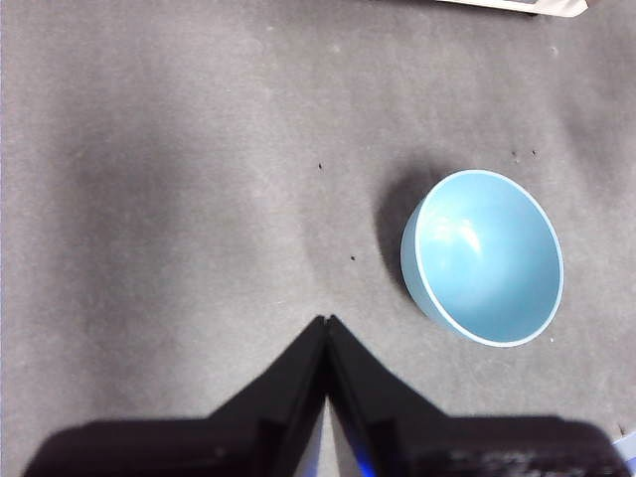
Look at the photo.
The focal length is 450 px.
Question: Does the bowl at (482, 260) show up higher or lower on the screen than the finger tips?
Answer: higher

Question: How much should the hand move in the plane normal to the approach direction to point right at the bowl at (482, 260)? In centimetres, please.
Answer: right: 12.2 and down: 6.9

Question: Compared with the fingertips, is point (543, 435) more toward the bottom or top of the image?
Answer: bottom

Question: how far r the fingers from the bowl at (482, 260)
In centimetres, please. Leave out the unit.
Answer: 26.2

